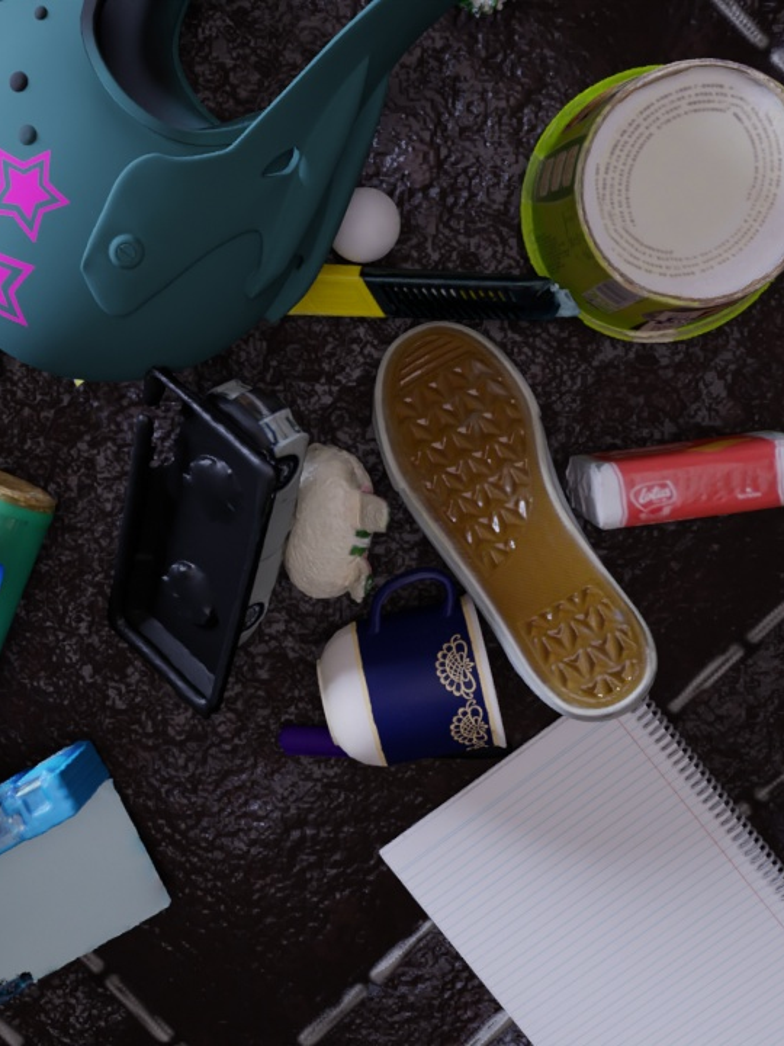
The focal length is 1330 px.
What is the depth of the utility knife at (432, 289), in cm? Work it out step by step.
Edge pixels: (304, 294), (574, 304)
Actual size across the line of sight ≈ 14.7 cm
Size in pixels = √((574 - 304)² + (304 - 294)²) = 270 px
Distance from the camera = focal length × actual size / size in pixels = 1330 × 14.7 / 270 = 72.4 cm
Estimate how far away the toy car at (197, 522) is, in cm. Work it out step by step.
Edge pixels: (244, 384), (181, 696)
Actual size across the line of sight ≈ 16.8 cm
Size in pixels = √((244 - 181)² + (696 - 384)²) = 318 px
Distance from the camera = focal length × actual size / size in pixels = 1330 × 16.8 / 318 = 70.3 cm
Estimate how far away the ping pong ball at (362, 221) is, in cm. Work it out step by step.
Edge pixels: (383, 192), (352, 263)
Actual size across the line of sight ≈ 4.2 cm
Size in pixels = √((383 - 352)² + (263 - 192)²) = 77 px
Distance from the camera = focal length × actual size / size in pixels = 1330 × 4.2 / 77 = 72.5 cm
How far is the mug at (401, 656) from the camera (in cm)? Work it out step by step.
Edge pixels: (406, 572), (442, 757)
Actual size across the line of sight ≈ 10.2 cm
Size in pixels = √((442 - 406)² + (757 - 572)²) = 188 px
Distance from the camera = focal length × actual size / size in pixels = 1330 × 10.2 / 188 = 72.2 cm
